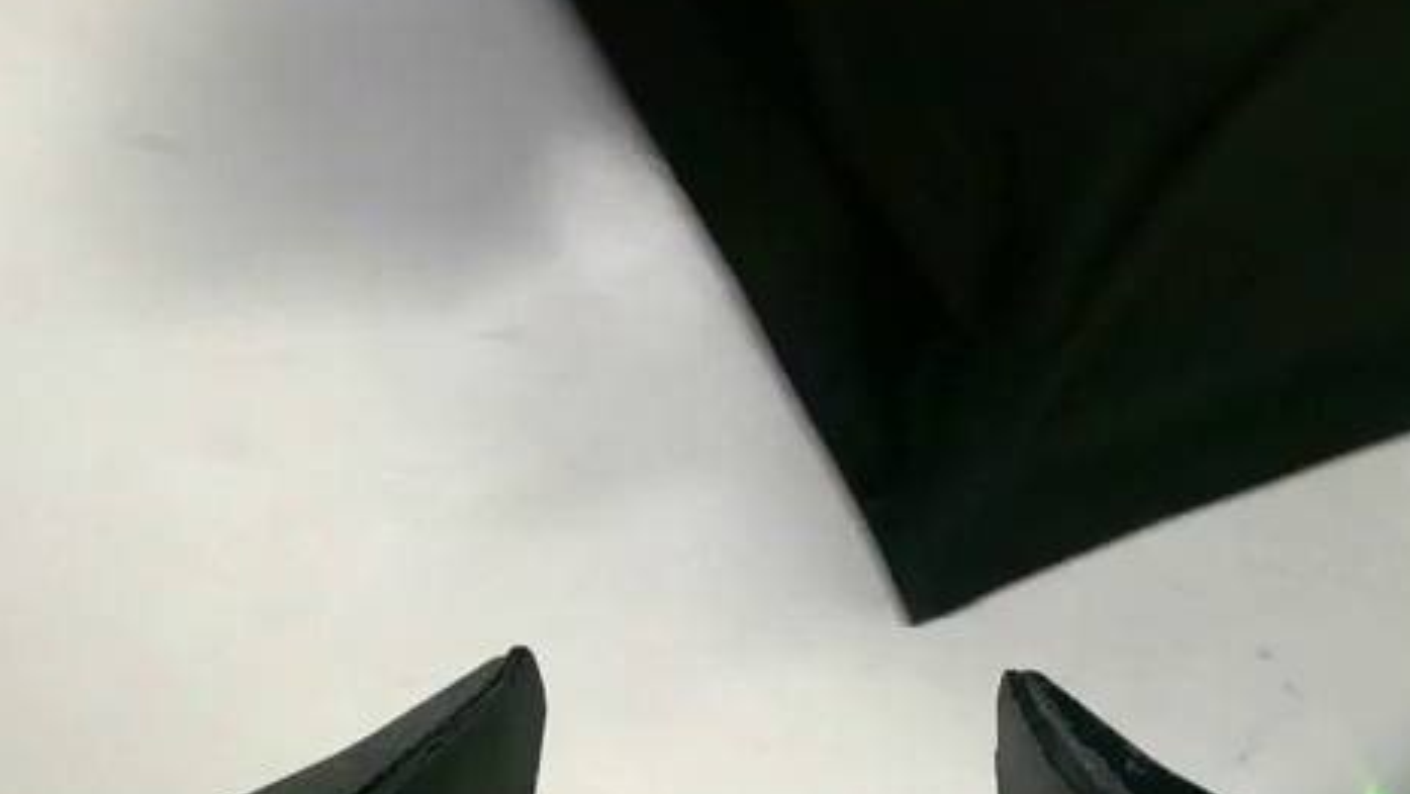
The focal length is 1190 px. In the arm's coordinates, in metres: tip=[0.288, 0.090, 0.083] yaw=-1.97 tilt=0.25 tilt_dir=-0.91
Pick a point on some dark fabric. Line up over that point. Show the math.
Dark fabric: at (1138, 165)
Going straight down, the gripper lands at: (732, 386)
Error right in the picture: about 0.066 m
Error up in the picture: about 0.039 m
Picture right, in the arm's axes = (cos(yaw), sin(yaw)) = (cos(-1.97), sin(-1.97)) = (-0.389, -0.921)
Picture up, in the arm's axes = (-sin(yaw), cos(yaw)) = (0.921, -0.389)
Move = error right * picture right + error up * picture up = 0.066 * (-0.389, -0.921) + 0.039 * (0.921, -0.389) = (0.010, -0.076) m
Goal = tip + move = (0.288, 0.090) + (0.010, -0.076) = (0.298, 0.014) m
Length of the move = sqrt(0.010^2 + (-0.076)^2) = 0.077 m
Already lined up (within 0.02 m)? 0.077 >= 0.02, so no
